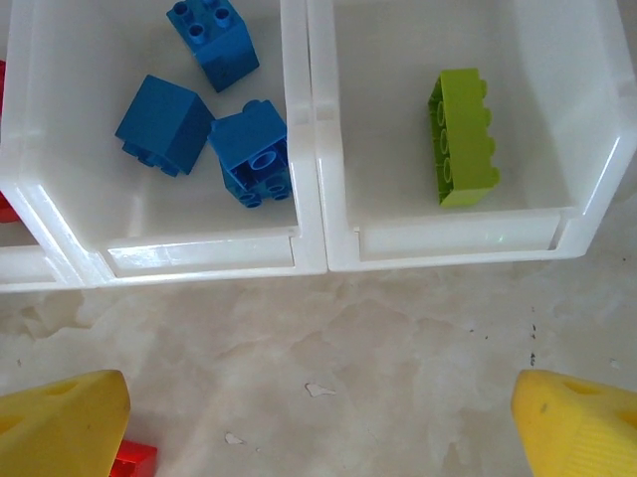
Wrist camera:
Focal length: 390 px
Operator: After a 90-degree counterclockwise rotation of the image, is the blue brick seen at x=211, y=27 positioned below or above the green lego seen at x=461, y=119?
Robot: Below
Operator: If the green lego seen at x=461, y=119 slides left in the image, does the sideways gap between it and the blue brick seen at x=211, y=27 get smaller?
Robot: Yes
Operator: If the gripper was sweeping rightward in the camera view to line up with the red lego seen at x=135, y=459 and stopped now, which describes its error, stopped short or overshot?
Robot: Overshot
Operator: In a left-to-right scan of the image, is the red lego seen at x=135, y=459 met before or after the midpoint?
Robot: Before
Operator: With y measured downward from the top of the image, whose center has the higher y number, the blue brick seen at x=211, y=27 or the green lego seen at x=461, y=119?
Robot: The green lego
